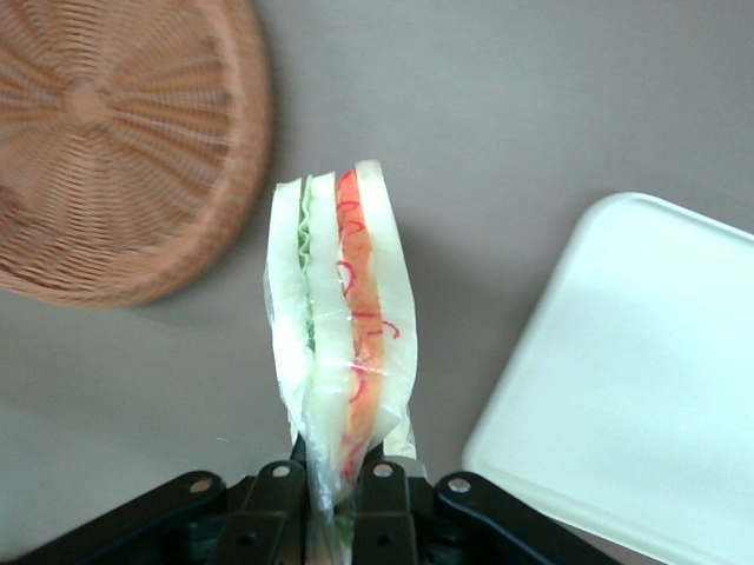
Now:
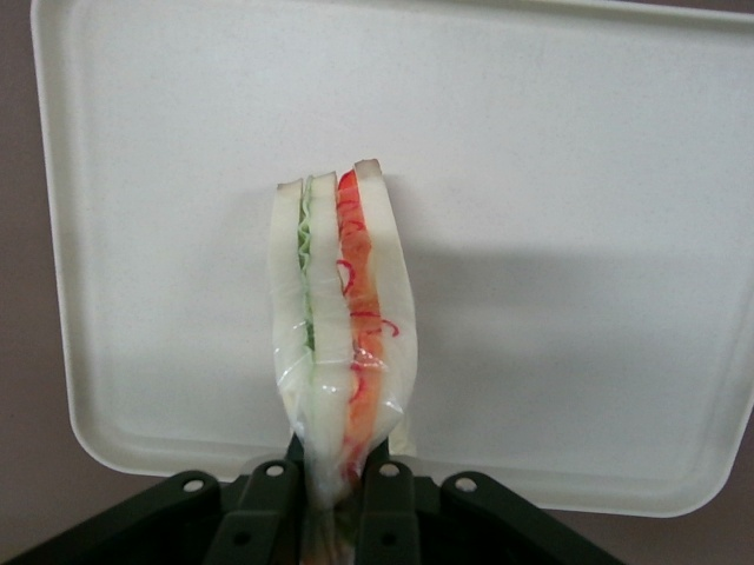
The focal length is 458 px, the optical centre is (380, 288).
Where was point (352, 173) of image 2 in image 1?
moved
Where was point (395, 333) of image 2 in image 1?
moved
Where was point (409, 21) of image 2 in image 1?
out of view
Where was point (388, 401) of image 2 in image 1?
moved
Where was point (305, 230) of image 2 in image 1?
moved
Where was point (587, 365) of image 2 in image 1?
out of view
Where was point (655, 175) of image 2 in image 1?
out of view
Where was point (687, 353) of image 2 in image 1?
out of view
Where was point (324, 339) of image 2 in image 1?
moved
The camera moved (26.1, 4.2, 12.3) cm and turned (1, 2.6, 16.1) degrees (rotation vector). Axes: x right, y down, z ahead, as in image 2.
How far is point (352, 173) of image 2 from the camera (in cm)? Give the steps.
Same point in image 1: it moved, so can't triangulate
Depth by eye ~ 17.7 cm
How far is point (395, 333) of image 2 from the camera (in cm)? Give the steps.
Same point in image 1: it moved, so can't triangulate
Depth by eye ~ 13.7 cm
